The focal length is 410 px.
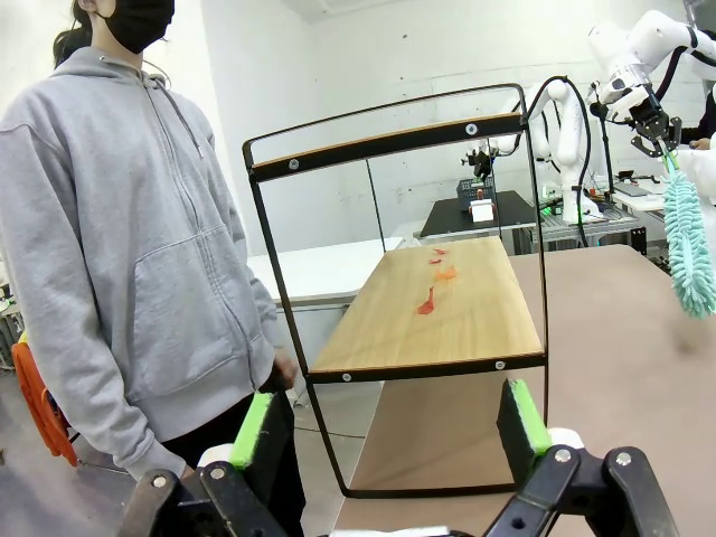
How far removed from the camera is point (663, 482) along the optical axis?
27.6cm

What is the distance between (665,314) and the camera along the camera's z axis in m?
0.562

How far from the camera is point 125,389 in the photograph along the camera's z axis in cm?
43.6

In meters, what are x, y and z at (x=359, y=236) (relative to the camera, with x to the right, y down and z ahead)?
(0.015, -0.347, 3.684)

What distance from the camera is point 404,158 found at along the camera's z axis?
343.4 centimetres

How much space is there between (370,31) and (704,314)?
135.74 inches

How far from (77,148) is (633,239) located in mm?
2240

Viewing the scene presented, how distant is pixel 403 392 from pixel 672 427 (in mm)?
366

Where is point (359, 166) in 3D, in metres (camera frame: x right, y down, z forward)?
(0.014, -0.951, 3.477)

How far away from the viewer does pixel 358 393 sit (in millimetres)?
2139

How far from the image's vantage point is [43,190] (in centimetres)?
33.8

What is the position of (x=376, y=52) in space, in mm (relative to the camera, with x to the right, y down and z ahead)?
(159, -1921, 3148)

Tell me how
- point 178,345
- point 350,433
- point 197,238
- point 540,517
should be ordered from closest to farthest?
point 540,517 → point 178,345 → point 197,238 → point 350,433

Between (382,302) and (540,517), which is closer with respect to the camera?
(540,517)

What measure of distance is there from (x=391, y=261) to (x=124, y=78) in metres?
0.487

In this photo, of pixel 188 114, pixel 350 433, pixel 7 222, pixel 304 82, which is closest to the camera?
pixel 7 222

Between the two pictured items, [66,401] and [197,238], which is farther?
[197,238]

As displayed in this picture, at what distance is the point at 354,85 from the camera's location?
3298mm

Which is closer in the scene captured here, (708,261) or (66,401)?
(66,401)

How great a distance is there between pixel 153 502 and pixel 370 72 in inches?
143.03

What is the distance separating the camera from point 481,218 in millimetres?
1945

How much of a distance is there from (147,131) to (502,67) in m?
3.302

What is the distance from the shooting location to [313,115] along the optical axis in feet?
10.133
